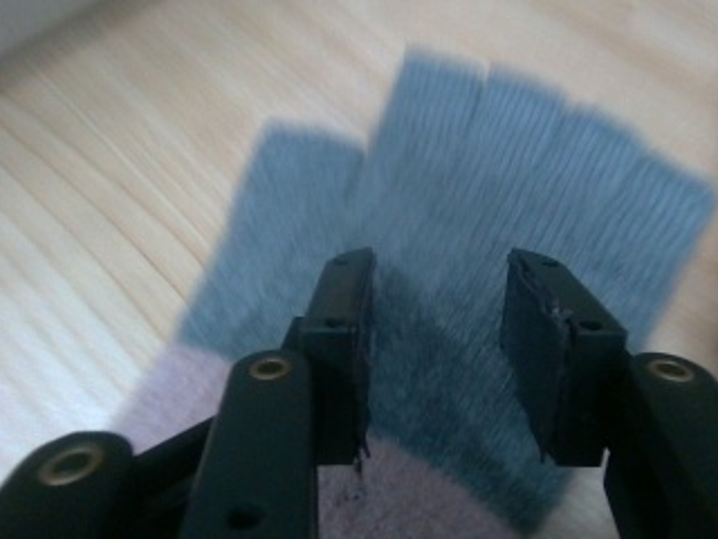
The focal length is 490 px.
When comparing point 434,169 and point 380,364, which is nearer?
point 380,364

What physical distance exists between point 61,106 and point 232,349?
0.311 ft

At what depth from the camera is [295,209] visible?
13.0cm

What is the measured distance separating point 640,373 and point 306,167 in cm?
9.8

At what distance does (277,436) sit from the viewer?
0.056m

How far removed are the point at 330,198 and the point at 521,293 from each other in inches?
2.19

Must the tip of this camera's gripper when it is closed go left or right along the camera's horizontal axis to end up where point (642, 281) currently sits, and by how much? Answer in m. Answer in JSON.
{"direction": "right", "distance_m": 0.049}

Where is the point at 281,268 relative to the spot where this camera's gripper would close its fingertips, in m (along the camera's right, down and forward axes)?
(-0.034, -0.009, 0.001)

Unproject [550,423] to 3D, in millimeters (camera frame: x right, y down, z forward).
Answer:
(30, 24, 75)

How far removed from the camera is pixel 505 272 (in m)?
0.104

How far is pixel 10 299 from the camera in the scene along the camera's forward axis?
12.4 cm

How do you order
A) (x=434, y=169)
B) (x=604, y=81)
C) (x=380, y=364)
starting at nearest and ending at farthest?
(x=380, y=364) → (x=434, y=169) → (x=604, y=81)

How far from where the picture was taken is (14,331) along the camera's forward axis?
0.395 ft

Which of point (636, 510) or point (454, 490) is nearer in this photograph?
point (636, 510)

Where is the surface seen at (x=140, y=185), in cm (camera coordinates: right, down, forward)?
(-5.9, -2.3, 13.6)

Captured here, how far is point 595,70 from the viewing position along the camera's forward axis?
0.479 ft

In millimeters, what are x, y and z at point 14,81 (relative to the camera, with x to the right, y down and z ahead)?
(-103, -56, 152)

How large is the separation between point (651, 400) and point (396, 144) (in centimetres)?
9.1

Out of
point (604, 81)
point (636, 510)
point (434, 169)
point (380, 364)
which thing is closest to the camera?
point (636, 510)

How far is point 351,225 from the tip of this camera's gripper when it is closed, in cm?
2.6

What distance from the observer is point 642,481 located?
0.058 meters

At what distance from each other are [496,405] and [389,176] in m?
0.060

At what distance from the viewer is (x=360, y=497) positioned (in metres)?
0.089

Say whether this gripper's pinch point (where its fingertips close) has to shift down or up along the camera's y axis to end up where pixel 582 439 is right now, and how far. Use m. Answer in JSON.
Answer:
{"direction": "down", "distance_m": 0.018}

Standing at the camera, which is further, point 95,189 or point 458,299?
point 95,189

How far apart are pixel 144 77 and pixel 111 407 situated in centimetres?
9.7

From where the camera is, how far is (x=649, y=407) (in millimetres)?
58
